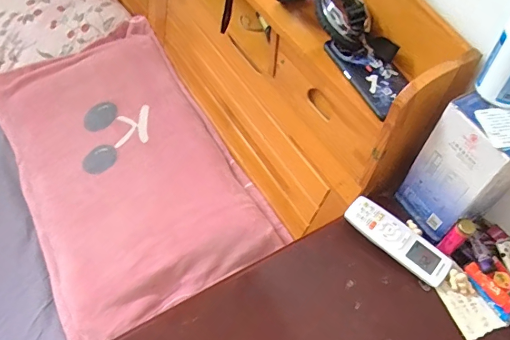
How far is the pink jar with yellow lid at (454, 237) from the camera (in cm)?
57.1
